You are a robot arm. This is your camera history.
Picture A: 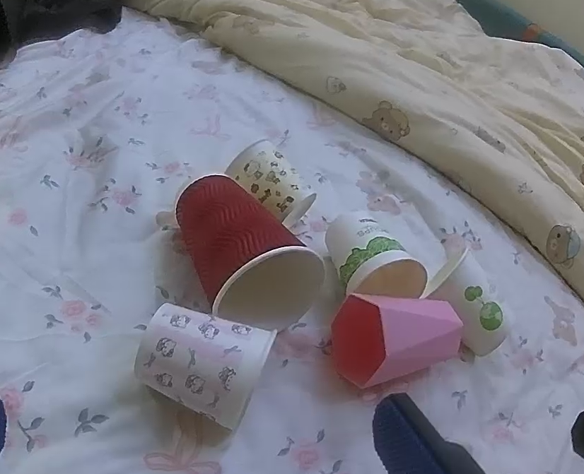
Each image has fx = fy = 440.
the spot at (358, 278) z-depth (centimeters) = 33.3
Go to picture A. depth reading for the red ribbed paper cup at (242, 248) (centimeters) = 28.2
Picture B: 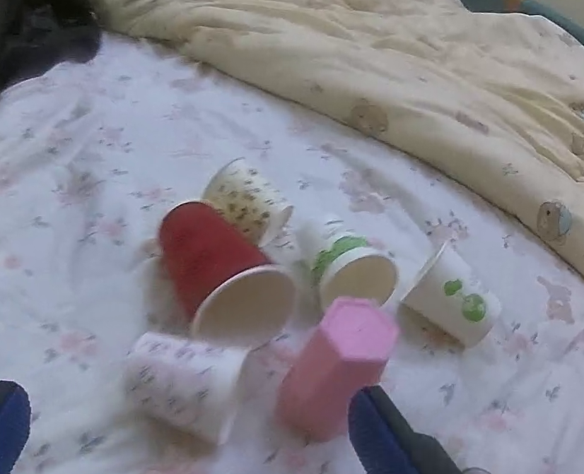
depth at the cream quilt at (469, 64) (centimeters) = 80.1
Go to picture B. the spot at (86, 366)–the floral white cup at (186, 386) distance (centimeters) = 10.4
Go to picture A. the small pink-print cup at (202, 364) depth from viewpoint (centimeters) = 23.0
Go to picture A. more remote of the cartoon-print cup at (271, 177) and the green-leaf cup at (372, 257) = cartoon-print cup
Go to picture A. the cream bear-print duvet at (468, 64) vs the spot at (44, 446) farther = cream bear-print duvet at (468, 64)
